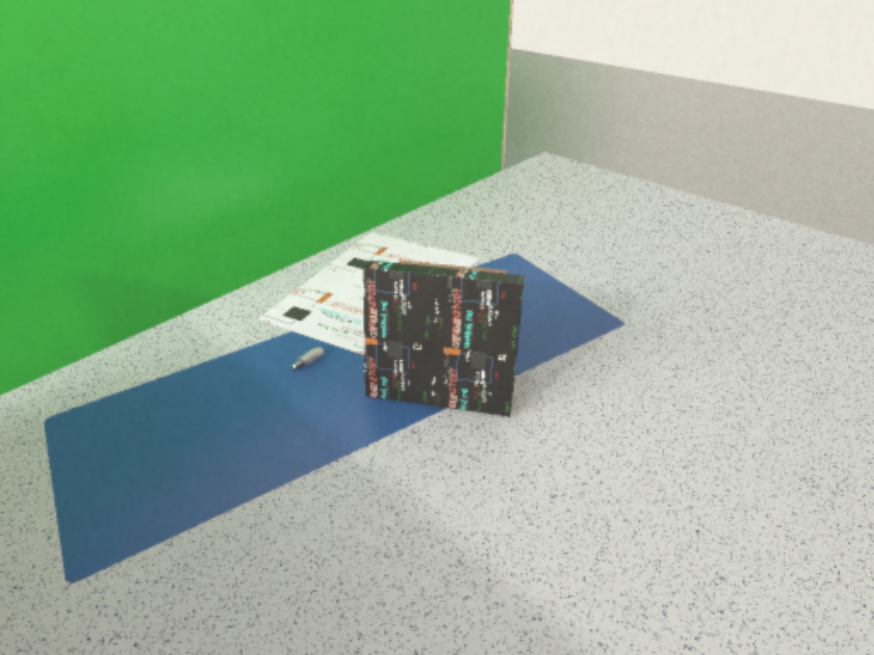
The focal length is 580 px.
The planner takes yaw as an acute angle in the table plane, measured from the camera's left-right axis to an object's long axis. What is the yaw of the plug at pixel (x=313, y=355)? 49 deg
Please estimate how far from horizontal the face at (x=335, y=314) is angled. 0 deg
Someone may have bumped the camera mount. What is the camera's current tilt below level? 36 deg
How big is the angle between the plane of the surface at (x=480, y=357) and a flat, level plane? 77 deg
